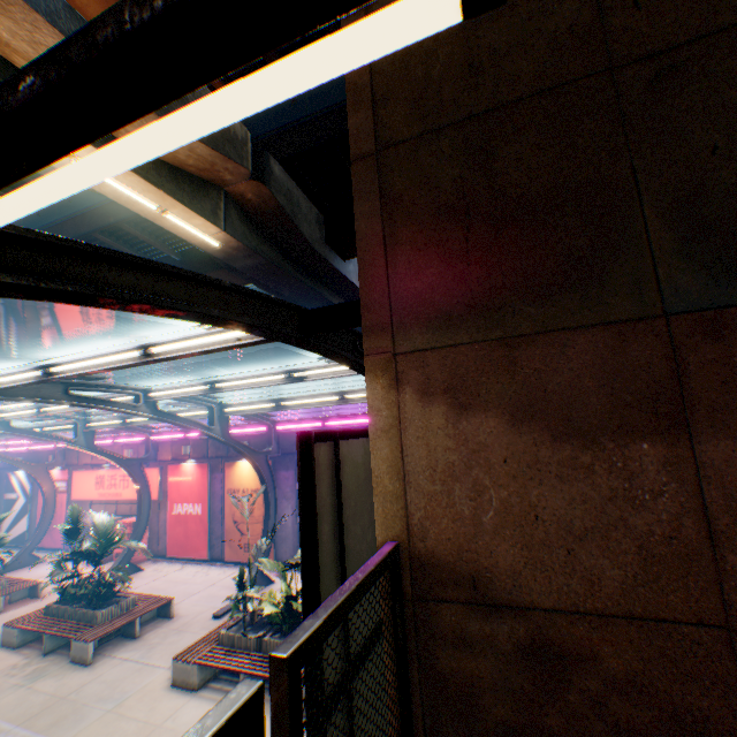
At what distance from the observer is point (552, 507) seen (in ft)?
6.56

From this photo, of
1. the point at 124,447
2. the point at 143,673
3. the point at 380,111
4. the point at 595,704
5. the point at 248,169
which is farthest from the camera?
the point at 124,447

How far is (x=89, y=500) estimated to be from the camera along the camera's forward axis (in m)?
20.6

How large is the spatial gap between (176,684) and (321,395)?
776 cm

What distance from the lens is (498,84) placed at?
2.43 metres

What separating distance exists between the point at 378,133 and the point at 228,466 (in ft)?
56.4

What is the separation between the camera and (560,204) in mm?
2191

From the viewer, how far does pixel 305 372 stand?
8500 millimetres

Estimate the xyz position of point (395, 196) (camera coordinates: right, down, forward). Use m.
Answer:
(0.19, -1.22, 2.60)

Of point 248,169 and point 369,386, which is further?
point 248,169

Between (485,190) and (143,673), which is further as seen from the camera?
(143,673)

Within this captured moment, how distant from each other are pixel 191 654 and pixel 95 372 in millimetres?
7353

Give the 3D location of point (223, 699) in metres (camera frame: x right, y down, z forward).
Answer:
(-0.38, 0.86, 0.96)

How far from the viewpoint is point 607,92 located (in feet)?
7.14

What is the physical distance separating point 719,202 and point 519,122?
1.19 m

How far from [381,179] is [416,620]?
9.53 feet

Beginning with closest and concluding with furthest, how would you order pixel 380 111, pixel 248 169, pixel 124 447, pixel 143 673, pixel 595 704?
pixel 595 704, pixel 380 111, pixel 143 673, pixel 248 169, pixel 124 447

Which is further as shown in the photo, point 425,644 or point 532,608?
point 425,644

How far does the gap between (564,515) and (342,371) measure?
653cm

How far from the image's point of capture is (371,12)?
9.50 feet

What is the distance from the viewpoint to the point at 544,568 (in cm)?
198

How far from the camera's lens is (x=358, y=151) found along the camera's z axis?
277cm

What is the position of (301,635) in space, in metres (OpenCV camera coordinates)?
(-0.23, 0.90, 1.24)
